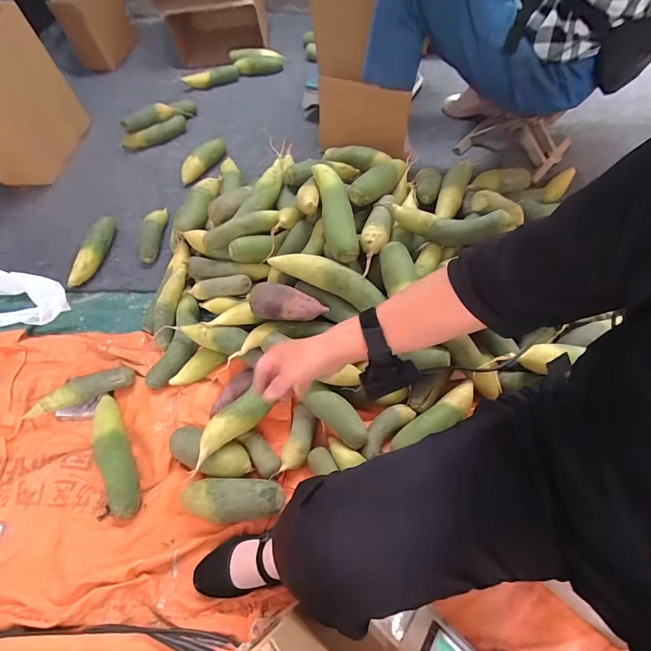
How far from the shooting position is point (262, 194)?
0.986m

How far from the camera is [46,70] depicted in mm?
1389

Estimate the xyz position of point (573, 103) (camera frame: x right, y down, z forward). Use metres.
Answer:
(0.562, -0.499, 0.873)

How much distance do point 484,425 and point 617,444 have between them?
0.480 ft

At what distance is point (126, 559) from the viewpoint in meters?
0.654

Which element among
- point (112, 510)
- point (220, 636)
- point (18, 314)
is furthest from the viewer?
point (18, 314)

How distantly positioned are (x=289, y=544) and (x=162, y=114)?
63.73 inches

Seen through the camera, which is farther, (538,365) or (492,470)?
(538,365)

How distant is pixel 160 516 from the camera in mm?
695

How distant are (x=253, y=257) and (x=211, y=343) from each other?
234 mm

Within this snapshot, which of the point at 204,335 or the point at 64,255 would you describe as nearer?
the point at 204,335

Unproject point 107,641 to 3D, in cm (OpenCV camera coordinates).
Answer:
(-35.7, 51.9, 59.2)

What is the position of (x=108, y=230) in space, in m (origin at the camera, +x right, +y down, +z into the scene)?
(-0.640, -0.275, 1.159)

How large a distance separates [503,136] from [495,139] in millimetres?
24

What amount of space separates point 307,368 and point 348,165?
0.820 meters

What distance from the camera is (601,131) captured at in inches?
42.97

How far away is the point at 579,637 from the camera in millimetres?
540

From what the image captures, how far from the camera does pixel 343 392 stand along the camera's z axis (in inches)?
28.72

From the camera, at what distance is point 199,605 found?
2.030 ft

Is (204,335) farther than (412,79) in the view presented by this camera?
No

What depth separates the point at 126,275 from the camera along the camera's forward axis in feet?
3.513

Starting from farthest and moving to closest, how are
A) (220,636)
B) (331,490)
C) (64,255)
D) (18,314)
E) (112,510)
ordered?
1. (64,255)
2. (18,314)
3. (112,510)
4. (220,636)
5. (331,490)

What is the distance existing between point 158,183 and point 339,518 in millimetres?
1281
